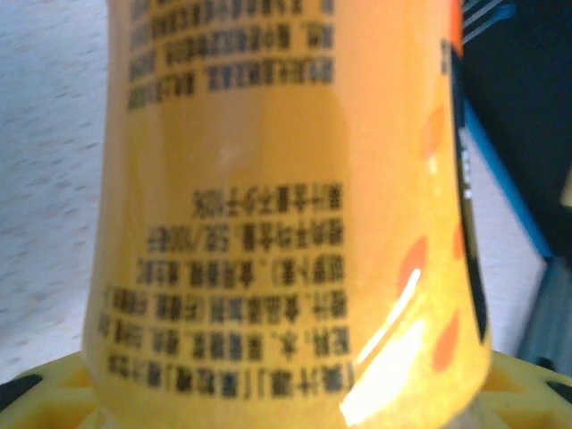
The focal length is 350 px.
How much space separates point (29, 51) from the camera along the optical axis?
188mm

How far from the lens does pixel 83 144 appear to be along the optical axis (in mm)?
189

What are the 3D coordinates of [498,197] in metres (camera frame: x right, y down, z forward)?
(0.297, -0.024, 0.482)

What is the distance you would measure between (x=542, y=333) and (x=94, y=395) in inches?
20.80

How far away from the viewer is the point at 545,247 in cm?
54.4

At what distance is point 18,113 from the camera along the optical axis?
17.6 centimetres

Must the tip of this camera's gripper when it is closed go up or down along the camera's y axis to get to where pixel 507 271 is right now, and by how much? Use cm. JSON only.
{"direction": "down", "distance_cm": 3.7}

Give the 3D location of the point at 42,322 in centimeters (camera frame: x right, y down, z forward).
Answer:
(-11.0, 4.9, 15.5)

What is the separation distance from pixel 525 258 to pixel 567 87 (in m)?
0.23

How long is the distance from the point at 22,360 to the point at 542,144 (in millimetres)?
620

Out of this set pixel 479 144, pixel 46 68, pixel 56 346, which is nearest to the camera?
pixel 56 346

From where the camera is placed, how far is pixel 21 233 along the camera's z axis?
16.1cm

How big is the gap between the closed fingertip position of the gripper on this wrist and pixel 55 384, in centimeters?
5.3

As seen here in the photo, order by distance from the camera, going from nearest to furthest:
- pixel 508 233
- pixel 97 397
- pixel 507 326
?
1. pixel 97 397
2. pixel 507 326
3. pixel 508 233

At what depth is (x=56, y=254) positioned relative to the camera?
0.17m

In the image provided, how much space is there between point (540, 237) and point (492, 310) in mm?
251

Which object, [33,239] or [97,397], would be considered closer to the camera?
[97,397]

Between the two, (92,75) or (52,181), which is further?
(92,75)

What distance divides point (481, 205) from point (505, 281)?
9.8 cm

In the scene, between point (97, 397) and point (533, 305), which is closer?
point (97, 397)

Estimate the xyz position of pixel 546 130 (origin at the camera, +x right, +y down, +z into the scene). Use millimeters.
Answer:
(371, -118, 489)

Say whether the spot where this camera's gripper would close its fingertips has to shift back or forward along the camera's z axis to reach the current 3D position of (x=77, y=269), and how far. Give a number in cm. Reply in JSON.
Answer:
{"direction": "forward", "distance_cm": 7.6}

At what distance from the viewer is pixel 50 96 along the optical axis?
18.7 centimetres

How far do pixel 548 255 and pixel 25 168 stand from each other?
0.66 meters

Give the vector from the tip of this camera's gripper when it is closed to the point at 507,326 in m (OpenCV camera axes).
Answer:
(0.249, 0.093, 0.296)

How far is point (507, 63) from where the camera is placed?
1.596ft

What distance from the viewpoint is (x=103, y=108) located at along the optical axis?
7.93 inches
